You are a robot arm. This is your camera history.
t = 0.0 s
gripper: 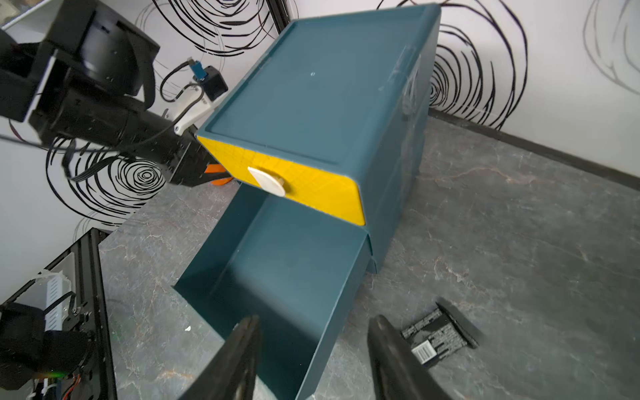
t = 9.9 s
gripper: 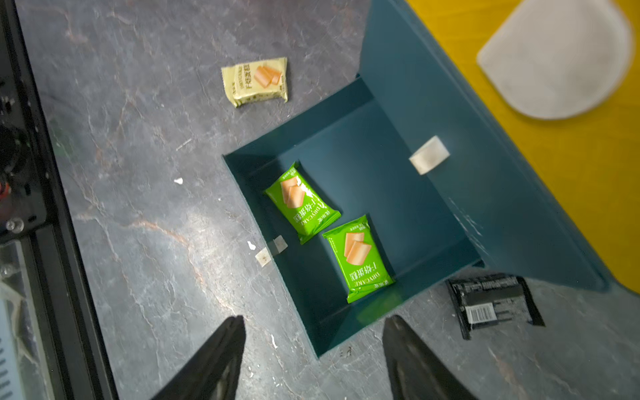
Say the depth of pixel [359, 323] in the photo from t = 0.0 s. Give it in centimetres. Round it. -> 30
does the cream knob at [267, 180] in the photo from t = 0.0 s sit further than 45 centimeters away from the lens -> No.
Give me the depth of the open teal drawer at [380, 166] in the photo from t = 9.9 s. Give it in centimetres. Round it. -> 26
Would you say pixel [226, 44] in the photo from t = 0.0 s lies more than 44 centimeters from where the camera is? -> Yes.
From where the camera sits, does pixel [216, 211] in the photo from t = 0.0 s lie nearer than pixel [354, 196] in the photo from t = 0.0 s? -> No.
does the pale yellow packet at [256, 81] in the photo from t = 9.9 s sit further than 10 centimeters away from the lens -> Yes.
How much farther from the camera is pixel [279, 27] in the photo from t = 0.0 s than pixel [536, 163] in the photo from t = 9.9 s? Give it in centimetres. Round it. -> 55
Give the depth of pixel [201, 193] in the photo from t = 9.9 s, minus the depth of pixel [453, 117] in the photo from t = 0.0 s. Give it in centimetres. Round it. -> -17
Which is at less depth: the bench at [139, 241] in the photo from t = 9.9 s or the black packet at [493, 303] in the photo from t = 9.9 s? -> black packet
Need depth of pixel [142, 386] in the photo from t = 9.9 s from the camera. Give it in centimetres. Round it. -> 24
